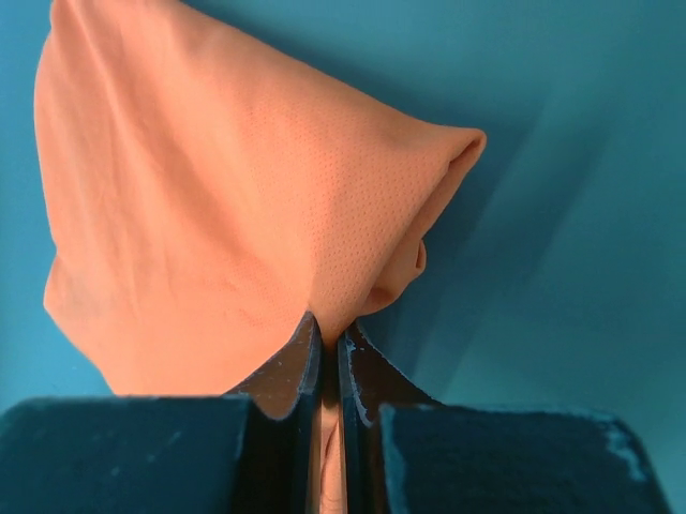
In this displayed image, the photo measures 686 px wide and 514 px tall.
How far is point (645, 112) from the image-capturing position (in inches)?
4.24

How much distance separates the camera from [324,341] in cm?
11.6

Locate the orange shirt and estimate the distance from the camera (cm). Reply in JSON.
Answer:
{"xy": [215, 205], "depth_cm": 17.1}

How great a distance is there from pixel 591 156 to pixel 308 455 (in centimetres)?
11.2

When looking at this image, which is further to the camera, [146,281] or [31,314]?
[31,314]

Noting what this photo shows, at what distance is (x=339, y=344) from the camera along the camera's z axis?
11.3 centimetres

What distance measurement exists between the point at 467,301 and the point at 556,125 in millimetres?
61

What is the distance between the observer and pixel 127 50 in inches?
7.32

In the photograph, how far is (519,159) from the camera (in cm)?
12.6

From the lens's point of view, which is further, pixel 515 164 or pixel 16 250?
pixel 16 250

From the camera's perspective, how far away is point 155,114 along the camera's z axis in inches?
7.11

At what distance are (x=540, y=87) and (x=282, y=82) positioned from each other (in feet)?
0.263

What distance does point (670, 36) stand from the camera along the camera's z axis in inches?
4.04

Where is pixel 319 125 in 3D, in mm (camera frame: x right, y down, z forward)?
(-7, -42, 129)

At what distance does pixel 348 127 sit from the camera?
126 mm

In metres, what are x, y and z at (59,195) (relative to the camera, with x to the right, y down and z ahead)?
(-0.167, -0.038, 0.244)

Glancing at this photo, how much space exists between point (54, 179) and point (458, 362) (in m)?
0.245

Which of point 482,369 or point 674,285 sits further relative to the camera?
point 482,369
